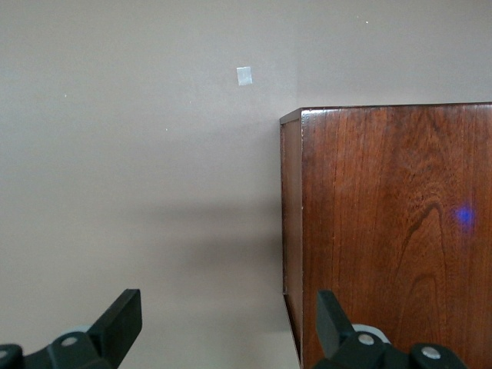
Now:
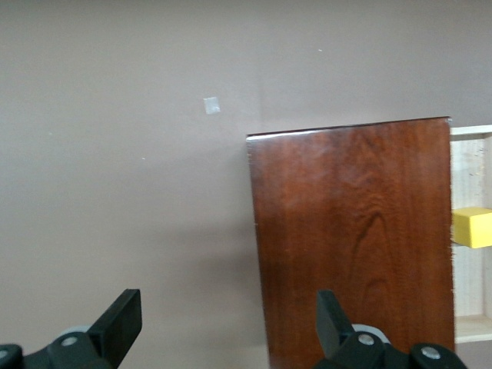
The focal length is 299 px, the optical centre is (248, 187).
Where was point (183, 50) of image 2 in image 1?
[217, 11]
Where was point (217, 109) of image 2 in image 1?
[250, 80]
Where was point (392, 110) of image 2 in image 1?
[438, 94]
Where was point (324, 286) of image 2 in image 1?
[369, 278]
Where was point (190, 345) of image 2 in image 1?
[204, 328]
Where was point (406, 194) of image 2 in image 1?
[468, 185]
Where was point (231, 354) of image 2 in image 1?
[246, 338]
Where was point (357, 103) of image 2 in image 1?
[401, 84]
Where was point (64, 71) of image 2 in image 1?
[83, 27]
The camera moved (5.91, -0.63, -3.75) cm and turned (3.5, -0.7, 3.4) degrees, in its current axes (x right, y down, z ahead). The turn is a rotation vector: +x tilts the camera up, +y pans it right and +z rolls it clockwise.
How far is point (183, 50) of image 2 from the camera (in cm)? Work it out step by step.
Same point in image 1: (217, 11)
Lens distortion: small
With the camera's turn undone = (217, 11) rotated by (-3.5, 0.7, -3.4) degrees = (212, 37)
Disparity in x = 212 - 183 = 29 px
Pixels from centre = 212 - 248 = -36 px
Depth = (focal length · move right - pixels from centre · move ahead) / disparity = (299 · 5.91 - (-36) · (-3.75)) / 29 = (1767.09 - 135) / 29 = 1632.09 / 29 = 56.3 cm
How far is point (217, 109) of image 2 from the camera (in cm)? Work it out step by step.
Same point in image 1: (250, 80)
Lens distortion: small
With the camera's turn undone = (250, 80) rotated by (-3.5, 0.7, -3.4) degrees = (248, 100)
Disparity in x = 248 - 217 = 31 px
Pixels from centre = 248 - 248 = 0 px
Depth = (focal length · move right - pixels from centre · move ahead) / disparity = (299 · 5.91 - 0 · (-3.75)) / 31 = (1767.09 - 0) / 31 = 1767.09 / 31 = 57.0 cm
